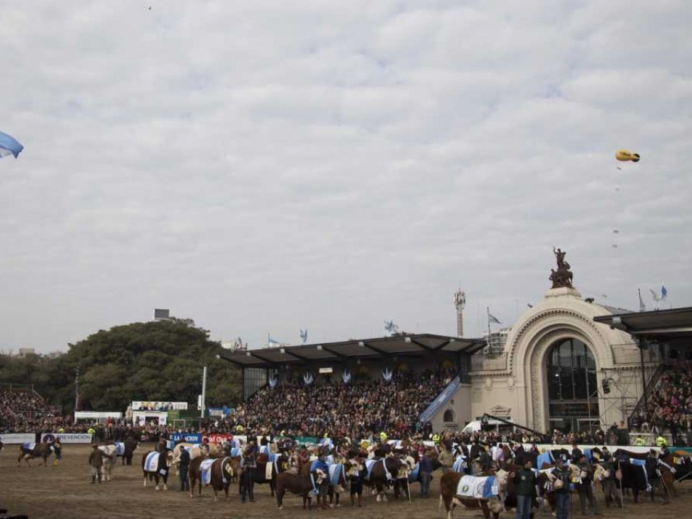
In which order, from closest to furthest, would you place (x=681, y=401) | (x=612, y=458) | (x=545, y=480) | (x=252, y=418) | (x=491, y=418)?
(x=545, y=480), (x=612, y=458), (x=681, y=401), (x=491, y=418), (x=252, y=418)

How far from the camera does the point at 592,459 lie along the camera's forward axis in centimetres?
2116

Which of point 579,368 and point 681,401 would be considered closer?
point 681,401

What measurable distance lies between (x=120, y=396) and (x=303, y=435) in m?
36.7

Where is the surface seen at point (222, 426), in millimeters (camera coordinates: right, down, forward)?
(-9057, 12221, 52522)

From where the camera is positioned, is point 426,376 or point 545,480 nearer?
point 545,480

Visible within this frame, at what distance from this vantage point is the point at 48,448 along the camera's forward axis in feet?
111

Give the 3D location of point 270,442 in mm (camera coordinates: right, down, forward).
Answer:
(-3133, 7558, 29743)

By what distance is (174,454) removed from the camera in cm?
2660

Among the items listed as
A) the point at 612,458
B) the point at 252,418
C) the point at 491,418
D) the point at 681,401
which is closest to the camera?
the point at 612,458

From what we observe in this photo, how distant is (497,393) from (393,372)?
28.5 ft

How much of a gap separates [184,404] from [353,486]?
167 ft

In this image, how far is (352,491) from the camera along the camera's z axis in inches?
853

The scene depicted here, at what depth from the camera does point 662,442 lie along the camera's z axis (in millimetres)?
31396

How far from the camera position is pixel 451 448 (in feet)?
99.6

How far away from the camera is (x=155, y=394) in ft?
253

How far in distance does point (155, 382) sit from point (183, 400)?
403cm

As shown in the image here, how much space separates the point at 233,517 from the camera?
18722mm

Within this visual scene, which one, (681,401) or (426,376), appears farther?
(426,376)

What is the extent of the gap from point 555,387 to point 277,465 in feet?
88.9

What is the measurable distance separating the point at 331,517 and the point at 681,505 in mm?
9968

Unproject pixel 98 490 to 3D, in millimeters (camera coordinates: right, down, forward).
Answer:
(-8439, 7864, 24303)

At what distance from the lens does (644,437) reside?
116 ft
